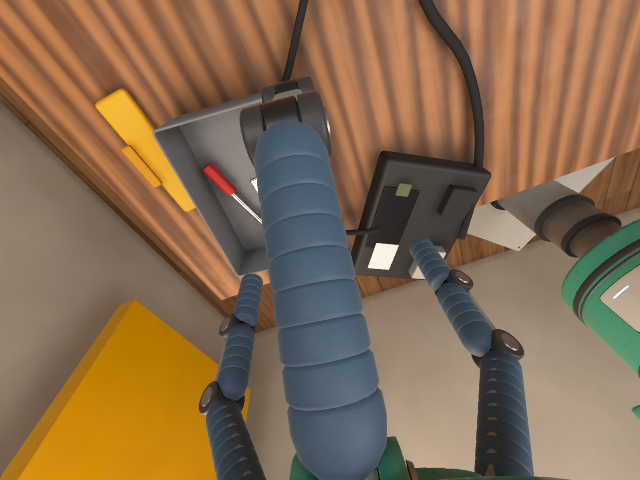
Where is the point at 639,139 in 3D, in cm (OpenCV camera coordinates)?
(62.8, -19.8, 52.9)

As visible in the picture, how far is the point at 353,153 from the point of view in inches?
20.11

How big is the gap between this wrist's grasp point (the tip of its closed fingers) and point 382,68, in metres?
0.382

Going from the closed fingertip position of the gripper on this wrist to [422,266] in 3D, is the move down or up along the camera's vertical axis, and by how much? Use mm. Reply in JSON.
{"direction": "down", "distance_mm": 28}

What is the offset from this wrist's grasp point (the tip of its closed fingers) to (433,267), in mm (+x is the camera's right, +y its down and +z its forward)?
(67, 28, -10)

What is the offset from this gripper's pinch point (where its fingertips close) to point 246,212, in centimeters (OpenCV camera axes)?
(-15.7, -4.7, 39.0)

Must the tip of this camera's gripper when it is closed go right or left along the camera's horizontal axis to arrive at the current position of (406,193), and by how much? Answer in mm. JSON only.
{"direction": "right", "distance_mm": 156}

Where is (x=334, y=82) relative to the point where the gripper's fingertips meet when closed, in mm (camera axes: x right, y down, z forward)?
(21, -246, 264)

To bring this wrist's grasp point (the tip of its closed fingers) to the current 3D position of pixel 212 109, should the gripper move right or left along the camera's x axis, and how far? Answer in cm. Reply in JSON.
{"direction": "left", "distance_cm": 16.5}

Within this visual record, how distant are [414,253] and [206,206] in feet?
1.359

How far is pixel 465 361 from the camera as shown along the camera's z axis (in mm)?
1289

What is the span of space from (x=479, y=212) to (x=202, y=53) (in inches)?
42.58

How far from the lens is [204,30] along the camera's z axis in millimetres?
392

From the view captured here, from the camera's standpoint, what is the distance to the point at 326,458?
1.44 inches

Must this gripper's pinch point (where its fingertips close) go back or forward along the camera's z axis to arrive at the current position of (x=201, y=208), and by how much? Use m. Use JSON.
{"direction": "forward", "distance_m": 0.294}

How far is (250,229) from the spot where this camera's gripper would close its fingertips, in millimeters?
443

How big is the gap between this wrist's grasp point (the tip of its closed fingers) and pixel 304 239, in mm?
131

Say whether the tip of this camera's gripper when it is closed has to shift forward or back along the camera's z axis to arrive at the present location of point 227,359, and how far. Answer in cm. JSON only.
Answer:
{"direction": "back", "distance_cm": 3.1}

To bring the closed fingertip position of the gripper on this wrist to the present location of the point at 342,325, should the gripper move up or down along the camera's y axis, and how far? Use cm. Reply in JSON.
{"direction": "down", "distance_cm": 2.4}

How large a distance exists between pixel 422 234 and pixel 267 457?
140.3 centimetres
